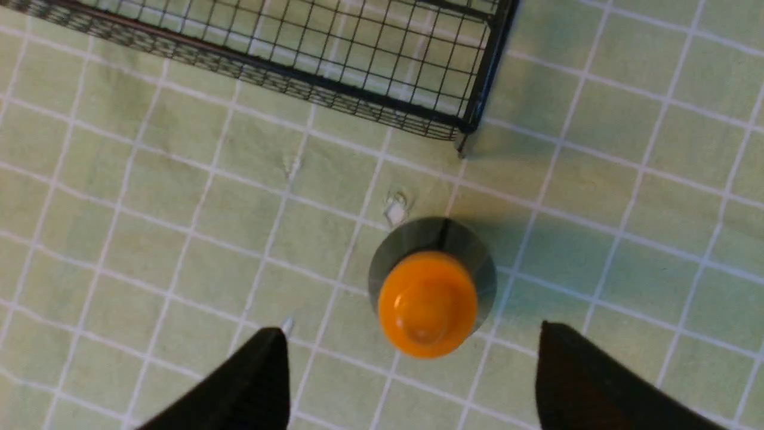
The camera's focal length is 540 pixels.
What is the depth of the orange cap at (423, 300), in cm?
19.6
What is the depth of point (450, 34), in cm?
32.1
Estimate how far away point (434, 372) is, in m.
0.320
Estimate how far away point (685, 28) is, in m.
0.312
